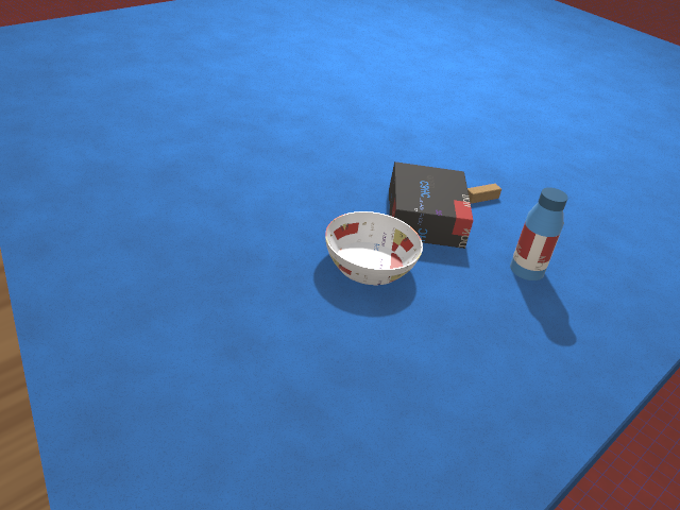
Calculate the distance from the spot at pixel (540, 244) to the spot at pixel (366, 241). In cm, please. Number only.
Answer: 20.5
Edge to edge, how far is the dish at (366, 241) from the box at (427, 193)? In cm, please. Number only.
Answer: 0.6
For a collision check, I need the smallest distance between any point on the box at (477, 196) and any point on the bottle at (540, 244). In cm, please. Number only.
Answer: 12.5
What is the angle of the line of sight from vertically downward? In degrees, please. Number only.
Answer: 54
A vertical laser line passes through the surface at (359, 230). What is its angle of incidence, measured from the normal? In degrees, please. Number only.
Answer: 61
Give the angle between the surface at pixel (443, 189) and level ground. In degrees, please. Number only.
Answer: 0
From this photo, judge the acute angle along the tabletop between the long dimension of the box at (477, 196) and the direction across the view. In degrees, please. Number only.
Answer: 28
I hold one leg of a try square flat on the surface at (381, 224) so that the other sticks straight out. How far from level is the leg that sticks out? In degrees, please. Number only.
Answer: 21
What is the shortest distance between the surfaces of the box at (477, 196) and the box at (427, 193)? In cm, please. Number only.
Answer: 1.0
